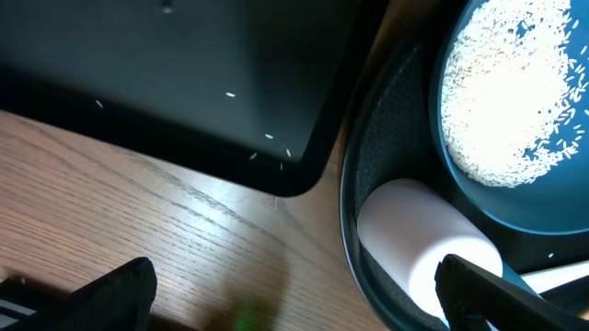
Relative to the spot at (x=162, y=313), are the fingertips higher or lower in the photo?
Higher

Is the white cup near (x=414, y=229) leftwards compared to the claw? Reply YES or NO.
NO

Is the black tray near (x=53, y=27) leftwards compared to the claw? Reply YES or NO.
YES

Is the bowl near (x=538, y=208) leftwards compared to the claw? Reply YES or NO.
NO

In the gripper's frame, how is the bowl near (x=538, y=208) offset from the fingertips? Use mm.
Right 187 mm, down 57 mm, forward 120 mm

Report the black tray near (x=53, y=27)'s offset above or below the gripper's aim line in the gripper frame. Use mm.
Up 68 mm

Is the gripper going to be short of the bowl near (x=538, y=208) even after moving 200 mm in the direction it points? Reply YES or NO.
NO

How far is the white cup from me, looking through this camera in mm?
Approx. 185 mm

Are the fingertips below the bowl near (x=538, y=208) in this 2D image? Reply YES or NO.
YES

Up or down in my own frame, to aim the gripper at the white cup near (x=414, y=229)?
Down

